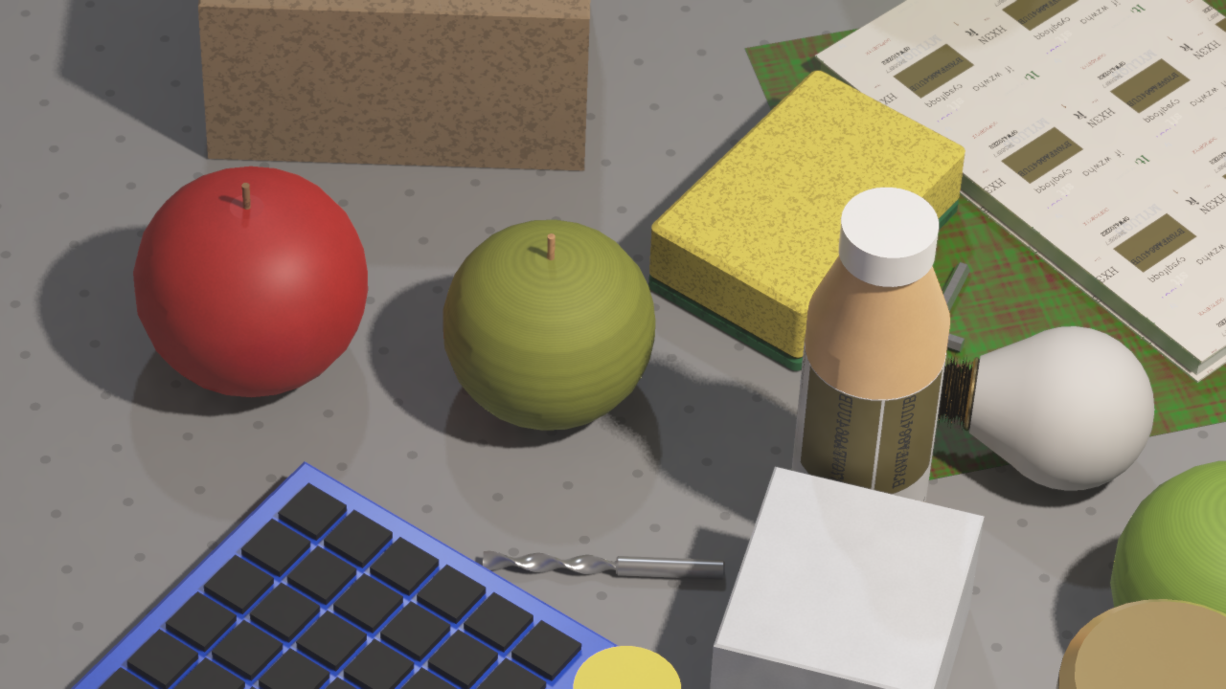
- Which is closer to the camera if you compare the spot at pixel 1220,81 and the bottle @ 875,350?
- The bottle @ 875,350
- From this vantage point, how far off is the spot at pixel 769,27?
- About 1.48 meters
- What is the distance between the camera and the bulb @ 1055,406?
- About 1.30 meters
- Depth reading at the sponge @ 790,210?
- About 1.38 meters
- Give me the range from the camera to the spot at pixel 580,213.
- About 1.42 meters
